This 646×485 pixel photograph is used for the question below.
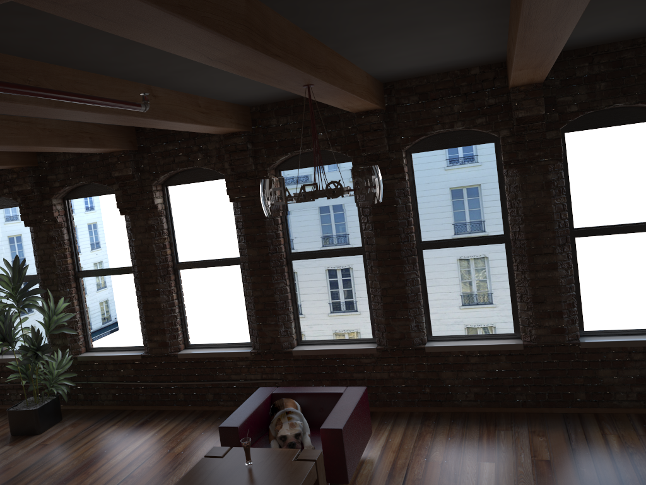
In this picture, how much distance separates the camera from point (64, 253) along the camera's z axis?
7086 mm

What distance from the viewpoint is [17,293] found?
21.0ft

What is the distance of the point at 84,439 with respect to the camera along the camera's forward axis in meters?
6.16

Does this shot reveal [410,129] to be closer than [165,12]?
No

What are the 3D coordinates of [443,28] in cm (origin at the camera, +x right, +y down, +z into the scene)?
(80, -124, 369)

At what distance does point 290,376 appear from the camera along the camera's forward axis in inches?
245

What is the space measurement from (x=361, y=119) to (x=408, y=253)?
56.8 inches

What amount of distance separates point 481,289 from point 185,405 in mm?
3725

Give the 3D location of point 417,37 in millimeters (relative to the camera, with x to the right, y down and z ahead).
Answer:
(653, -1231, 3845)

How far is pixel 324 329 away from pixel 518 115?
3.04m

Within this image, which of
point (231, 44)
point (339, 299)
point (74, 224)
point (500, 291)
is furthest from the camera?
point (74, 224)

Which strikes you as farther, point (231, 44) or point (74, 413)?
point (74, 413)

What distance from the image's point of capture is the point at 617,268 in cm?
529

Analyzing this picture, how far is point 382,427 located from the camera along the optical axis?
5546 millimetres

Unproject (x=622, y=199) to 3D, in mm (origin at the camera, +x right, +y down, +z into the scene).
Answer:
(2812, -157, 5249)

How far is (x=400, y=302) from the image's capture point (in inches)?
228

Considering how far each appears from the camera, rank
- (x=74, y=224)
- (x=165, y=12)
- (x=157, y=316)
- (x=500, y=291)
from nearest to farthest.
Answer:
(x=165, y=12)
(x=500, y=291)
(x=157, y=316)
(x=74, y=224)

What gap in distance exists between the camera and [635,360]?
5.16 metres

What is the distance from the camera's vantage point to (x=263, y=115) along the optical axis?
599 cm

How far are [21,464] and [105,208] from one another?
2953 mm

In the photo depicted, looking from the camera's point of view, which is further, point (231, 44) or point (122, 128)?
point (122, 128)

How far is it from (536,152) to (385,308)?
2142mm

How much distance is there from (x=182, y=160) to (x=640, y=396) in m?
5.22
